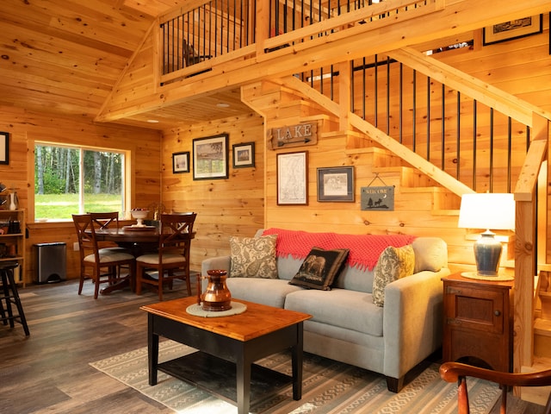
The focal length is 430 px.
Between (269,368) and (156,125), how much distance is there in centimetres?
511

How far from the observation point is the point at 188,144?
272 inches

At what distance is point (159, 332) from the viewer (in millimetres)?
2615

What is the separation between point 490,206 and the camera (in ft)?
8.98

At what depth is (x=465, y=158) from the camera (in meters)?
3.85

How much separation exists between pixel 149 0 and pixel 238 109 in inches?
68.2

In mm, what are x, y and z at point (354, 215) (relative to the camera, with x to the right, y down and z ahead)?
(702, 73, 3832)

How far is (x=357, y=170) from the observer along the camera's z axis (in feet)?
12.4

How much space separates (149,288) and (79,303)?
899mm

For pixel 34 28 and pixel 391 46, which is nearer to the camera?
pixel 391 46

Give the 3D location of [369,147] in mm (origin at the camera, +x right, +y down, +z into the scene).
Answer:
(882, -560, 4023)

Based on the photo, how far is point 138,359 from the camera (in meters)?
3.04

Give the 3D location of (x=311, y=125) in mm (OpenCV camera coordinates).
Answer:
(337, -766, 4051)

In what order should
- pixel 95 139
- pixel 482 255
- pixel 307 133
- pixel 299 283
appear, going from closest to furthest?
pixel 482 255 → pixel 299 283 → pixel 307 133 → pixel 95 139

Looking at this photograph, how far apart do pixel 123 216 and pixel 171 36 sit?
2.86 m

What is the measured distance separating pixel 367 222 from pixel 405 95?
145 cm

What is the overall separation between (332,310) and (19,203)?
4.79 metres

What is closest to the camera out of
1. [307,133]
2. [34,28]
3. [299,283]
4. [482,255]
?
[482,255]

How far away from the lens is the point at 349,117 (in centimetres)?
389

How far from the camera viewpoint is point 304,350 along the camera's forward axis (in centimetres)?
308

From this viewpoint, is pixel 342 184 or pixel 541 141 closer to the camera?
pixel 541 141

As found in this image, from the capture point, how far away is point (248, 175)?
6.08m

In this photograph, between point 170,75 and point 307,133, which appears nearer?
point 307,133
